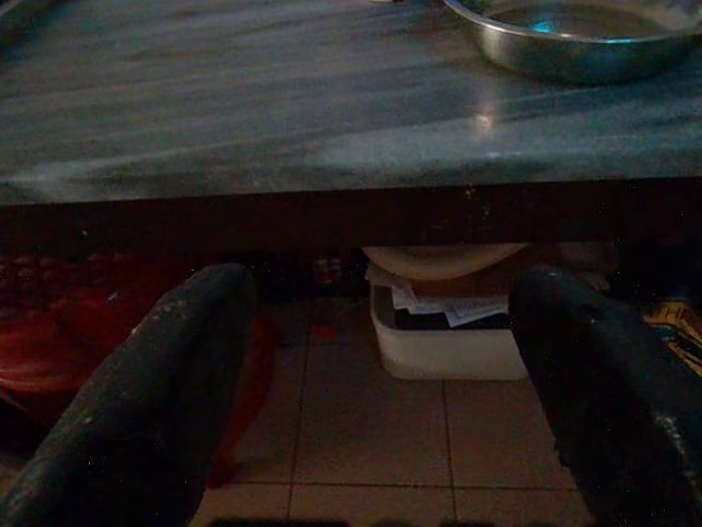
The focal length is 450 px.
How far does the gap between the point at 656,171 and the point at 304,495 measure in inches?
30.78

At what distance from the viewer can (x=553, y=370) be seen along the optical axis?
0.269 feet

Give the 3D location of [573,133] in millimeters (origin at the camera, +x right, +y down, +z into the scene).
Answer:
(103, -61, 208)

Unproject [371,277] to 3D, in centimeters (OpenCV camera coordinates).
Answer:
(2.8, 2.4, 75.4)

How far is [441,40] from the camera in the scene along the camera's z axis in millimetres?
281

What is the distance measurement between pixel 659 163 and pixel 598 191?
0.089 ft

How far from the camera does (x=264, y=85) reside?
270 millimetres

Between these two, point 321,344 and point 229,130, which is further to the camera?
point 321,344

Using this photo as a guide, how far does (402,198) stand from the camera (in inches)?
8.72

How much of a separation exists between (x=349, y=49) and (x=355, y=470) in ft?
2.414

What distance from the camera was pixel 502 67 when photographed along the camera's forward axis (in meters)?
0.248

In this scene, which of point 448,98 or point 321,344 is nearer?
point 448,98

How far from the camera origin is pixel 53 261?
18.67 inches

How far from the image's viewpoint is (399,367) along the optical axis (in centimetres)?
86.3

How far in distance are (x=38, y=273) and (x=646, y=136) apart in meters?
0.544

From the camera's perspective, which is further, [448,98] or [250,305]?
[448,98]

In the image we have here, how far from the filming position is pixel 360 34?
0.300 meters
